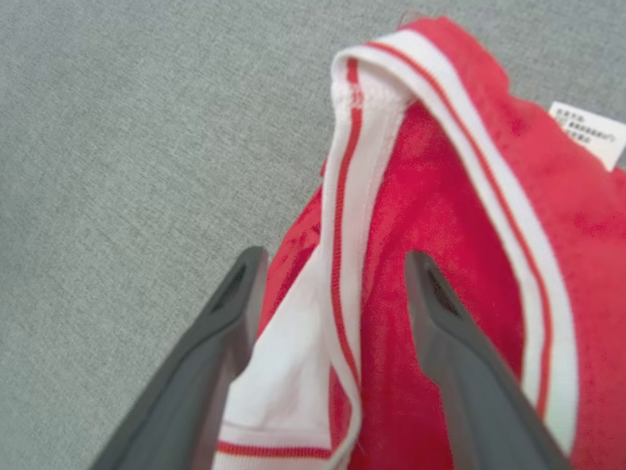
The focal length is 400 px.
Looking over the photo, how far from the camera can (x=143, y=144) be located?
0.628 ft

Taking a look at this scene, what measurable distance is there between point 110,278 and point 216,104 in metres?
0.09

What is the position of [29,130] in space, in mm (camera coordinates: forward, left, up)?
(224, 156, 58)

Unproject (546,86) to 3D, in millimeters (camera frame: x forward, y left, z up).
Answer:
(140, -86, 55)

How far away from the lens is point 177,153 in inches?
7.23

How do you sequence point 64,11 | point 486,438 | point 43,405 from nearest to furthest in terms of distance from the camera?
point 486,438, point 43,405, point 64,11

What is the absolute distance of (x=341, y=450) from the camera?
121mm

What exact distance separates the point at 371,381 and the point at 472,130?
0.09 meters

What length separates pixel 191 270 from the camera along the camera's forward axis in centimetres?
16.9

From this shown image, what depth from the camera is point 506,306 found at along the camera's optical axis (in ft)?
0.38

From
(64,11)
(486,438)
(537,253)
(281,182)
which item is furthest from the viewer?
(64,11)

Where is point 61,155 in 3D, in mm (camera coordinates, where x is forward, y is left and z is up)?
(210, 129, 41)

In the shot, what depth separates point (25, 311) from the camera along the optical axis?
20.2 centimetres

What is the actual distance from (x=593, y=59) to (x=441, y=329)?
0.422 ft

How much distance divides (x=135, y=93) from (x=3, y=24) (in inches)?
5.51

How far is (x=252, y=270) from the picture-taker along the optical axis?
0.10 m

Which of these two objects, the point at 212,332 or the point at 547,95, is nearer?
the point at 212,332

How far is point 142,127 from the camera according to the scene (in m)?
0.19

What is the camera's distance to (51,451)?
0.18 metres

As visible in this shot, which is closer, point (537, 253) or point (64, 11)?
point (537, 253)

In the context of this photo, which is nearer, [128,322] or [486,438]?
[486,438]

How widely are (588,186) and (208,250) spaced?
140 millimetres

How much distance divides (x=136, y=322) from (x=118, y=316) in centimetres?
1.1
